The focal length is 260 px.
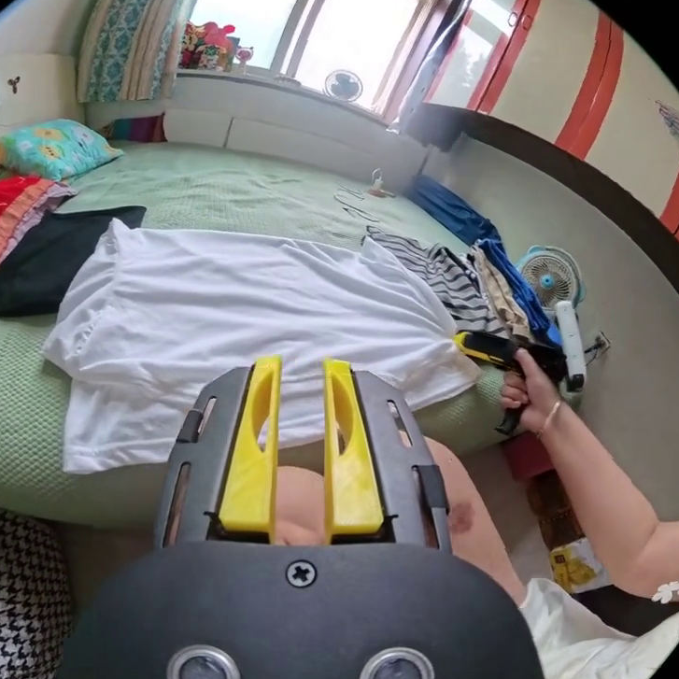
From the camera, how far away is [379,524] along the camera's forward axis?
0.190ft

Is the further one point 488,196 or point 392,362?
point 488,196

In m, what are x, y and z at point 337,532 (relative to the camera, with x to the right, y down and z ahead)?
(0.001, 0.049, 0.056)

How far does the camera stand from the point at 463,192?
64.46 inches

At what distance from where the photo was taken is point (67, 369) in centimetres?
19.8

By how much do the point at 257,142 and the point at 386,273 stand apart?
4.821ft

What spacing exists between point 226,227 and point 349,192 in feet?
3.04

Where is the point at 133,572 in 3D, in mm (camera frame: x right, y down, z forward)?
(-44, 50, 30)

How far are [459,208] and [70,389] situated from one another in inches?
76.22

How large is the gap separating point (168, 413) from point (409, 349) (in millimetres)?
375

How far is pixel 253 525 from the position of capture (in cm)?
5.3

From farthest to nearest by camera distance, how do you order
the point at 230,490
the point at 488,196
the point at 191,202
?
the point at 488,196, the point at 191,202, the point at 230,490

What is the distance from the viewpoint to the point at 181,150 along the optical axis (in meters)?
1.03

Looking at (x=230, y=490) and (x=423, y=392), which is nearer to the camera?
(x=230, y=490)

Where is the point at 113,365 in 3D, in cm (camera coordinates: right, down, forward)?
(-24.9, 2.1, 22.1)

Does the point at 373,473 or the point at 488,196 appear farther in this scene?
the point at 488,196

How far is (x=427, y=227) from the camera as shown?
131.6cm

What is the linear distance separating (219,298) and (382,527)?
1.268ft

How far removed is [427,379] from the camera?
438 millimetres

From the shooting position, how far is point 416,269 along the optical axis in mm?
640

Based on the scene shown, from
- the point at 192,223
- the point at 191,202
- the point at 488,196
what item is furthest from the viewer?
the point at 488,196

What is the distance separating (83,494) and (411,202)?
215.5cm

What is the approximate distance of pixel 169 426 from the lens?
0.23 metres
